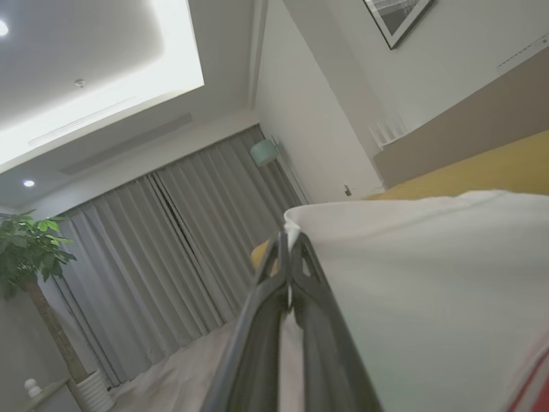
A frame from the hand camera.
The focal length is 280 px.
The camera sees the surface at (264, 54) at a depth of 253 cm.
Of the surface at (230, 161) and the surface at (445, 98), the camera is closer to the surface at (445, 98).
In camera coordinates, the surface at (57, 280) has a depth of 316 cm.
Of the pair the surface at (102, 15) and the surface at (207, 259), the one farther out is the surface at (207, 259).
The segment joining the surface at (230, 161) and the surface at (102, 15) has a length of 201 cm.
